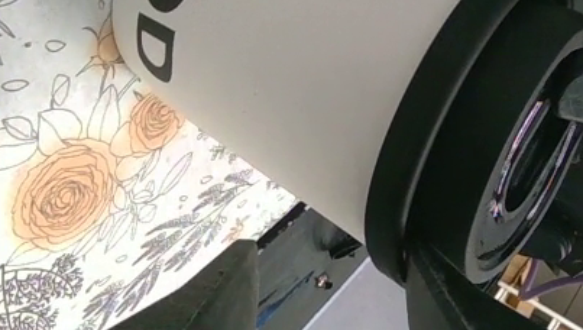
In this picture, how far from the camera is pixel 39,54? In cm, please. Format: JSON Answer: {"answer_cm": 18.0}
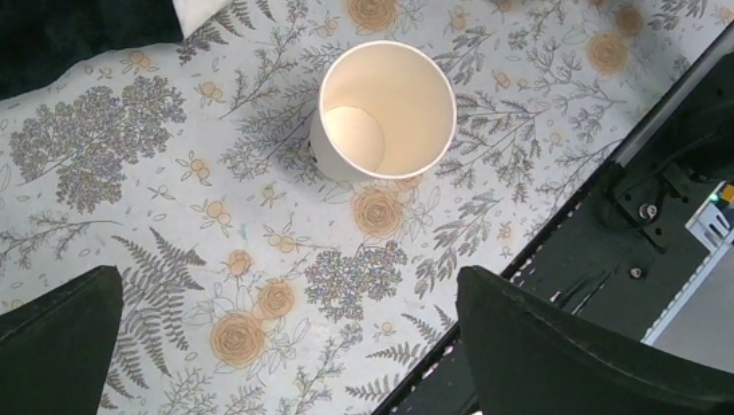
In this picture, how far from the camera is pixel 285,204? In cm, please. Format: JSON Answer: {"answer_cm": 44.6}
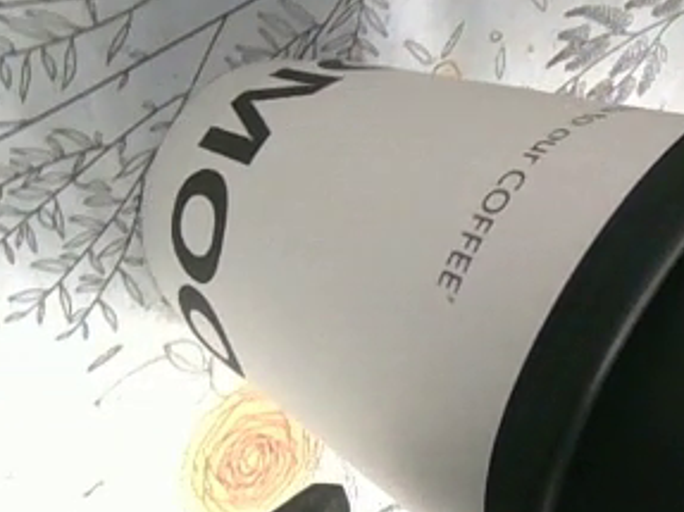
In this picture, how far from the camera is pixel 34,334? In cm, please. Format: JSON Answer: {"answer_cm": 20.2}
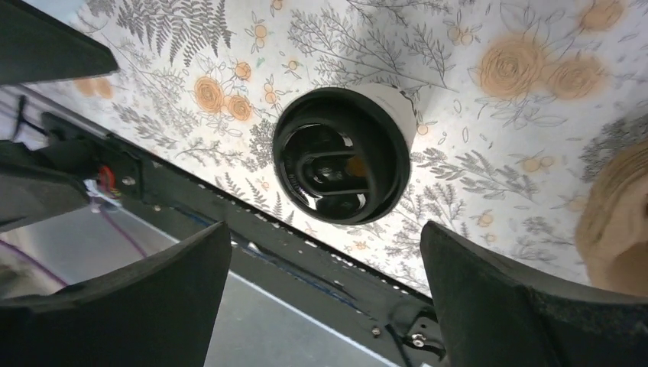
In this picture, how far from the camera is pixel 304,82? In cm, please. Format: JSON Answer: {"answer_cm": 31.1}
